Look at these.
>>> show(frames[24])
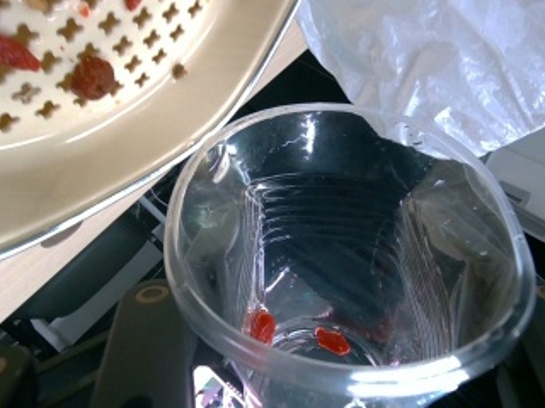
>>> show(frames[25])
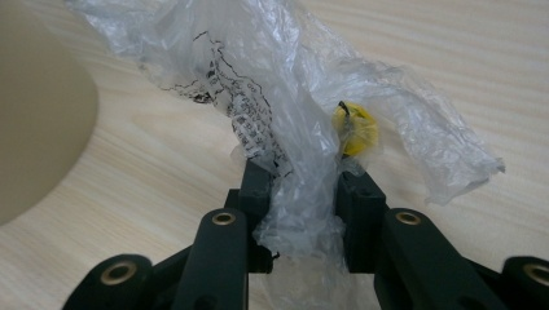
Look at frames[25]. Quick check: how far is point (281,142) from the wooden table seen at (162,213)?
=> 9.0 cm
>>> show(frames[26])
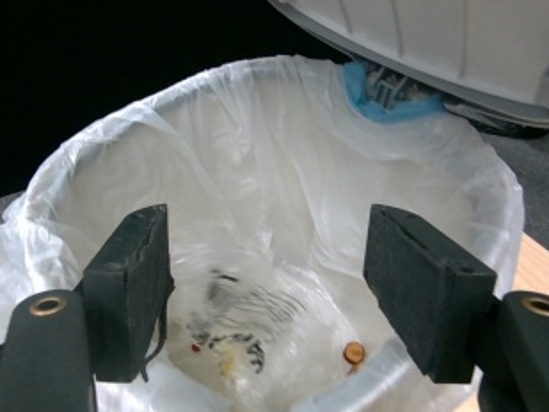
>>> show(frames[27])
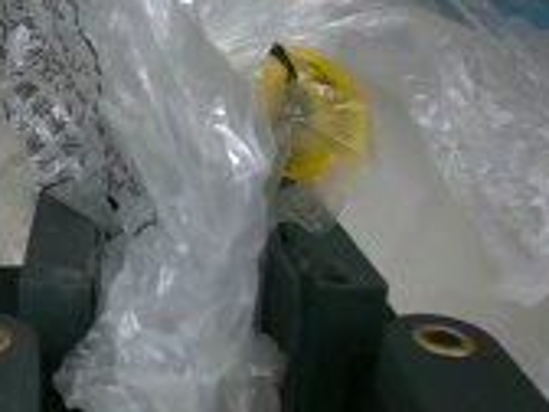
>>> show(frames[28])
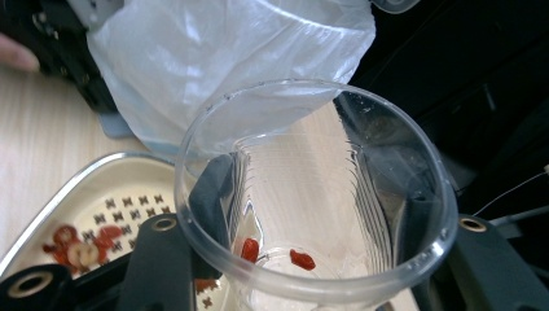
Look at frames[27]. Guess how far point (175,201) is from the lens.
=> 8.8 cm
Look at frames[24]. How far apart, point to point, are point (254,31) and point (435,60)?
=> 9.4 cm
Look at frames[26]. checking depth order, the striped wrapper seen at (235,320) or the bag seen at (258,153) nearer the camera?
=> the bag
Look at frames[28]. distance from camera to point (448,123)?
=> 166.2 cm
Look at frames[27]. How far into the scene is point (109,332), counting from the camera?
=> 8.2 cm
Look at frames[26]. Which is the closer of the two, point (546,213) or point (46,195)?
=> point (46,195)
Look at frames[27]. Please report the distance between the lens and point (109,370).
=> 7.9 cm
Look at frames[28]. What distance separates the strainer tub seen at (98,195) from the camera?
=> 19.4 cm
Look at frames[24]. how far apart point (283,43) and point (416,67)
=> 35.2 cm
